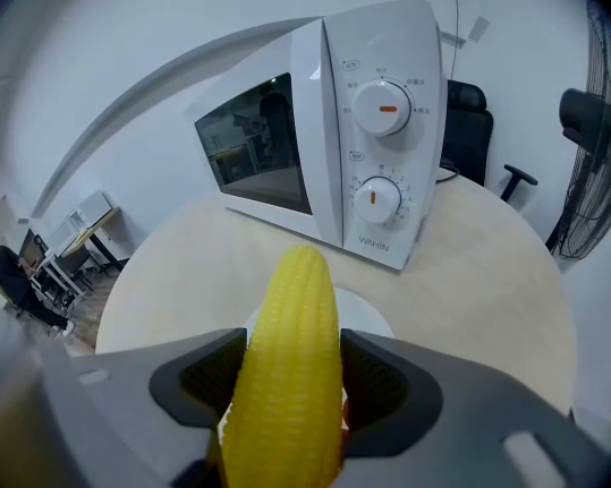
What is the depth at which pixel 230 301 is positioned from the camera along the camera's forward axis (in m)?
0.207

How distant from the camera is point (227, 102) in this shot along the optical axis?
0.614 feet

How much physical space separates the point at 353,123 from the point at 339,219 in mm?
97

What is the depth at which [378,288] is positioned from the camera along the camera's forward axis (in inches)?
7.63

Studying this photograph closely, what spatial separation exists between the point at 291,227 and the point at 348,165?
0.149m

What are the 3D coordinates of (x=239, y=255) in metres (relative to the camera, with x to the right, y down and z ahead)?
(-0.111, 0.019, 0.276)

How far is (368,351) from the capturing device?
6.4 centimetres

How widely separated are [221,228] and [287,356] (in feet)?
1.157

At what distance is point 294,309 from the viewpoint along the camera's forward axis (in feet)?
0.263

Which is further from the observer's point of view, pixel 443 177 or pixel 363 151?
pixel 443 177

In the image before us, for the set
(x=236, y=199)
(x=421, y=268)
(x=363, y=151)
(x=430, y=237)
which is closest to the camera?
(x=363, y=151)

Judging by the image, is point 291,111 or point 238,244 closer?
point 291,111

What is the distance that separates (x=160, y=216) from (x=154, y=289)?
1.505m

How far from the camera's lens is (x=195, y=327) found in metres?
0.180

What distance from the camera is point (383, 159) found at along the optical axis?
127 millimetres

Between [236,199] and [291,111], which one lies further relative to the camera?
[236,199]

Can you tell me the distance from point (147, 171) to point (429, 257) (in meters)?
1.730

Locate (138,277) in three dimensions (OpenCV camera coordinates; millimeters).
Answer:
(-349, 70, 265)

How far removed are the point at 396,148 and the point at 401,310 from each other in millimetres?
159

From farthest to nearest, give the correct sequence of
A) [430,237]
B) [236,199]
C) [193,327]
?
1. [236,199]
2. [430,237]
3. [193,327]

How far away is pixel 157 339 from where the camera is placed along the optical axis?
16.7 centimetres

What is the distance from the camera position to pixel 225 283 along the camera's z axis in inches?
9.15

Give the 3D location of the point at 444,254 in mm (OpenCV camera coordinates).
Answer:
(203, 14, 212)
